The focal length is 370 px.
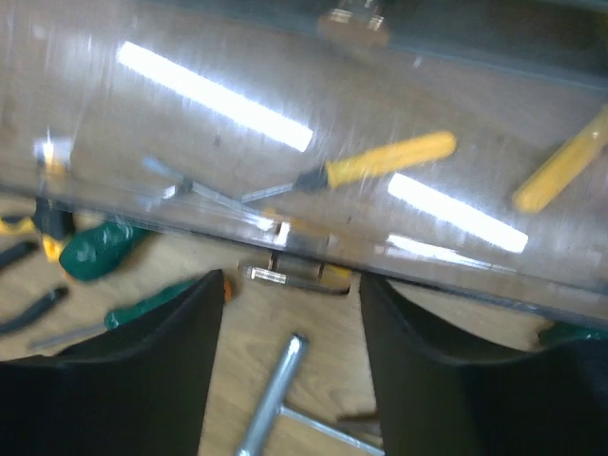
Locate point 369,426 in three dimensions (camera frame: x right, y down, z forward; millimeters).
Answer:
(43, 134, 253)

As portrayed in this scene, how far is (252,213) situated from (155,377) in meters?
0.177

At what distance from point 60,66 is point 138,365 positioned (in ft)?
0.879

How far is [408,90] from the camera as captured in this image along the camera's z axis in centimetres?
24.0

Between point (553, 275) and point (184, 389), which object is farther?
point (553, 275)

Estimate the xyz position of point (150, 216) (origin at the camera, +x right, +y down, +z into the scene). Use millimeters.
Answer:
(-108, -10, 257)

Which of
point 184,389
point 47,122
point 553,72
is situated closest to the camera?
point 184,389

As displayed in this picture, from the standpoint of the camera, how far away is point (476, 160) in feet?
0.788

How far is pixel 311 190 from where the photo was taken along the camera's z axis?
0.248m

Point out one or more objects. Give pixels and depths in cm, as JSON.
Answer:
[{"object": "yellow-handled screwdriver", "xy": [385, 160], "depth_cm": 23.0}, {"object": "silver T-wrench", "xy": [274, 401], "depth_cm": 25.5}]

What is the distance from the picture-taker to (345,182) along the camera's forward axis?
0.808ft

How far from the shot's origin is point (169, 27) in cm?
24.8

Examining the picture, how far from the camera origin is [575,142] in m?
0.235

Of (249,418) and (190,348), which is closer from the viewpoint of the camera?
(190,348)

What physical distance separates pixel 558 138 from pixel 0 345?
41.2 cm

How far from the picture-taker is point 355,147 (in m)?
0.245

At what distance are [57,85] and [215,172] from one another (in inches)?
5.01

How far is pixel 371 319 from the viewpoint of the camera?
12.2 centimetres
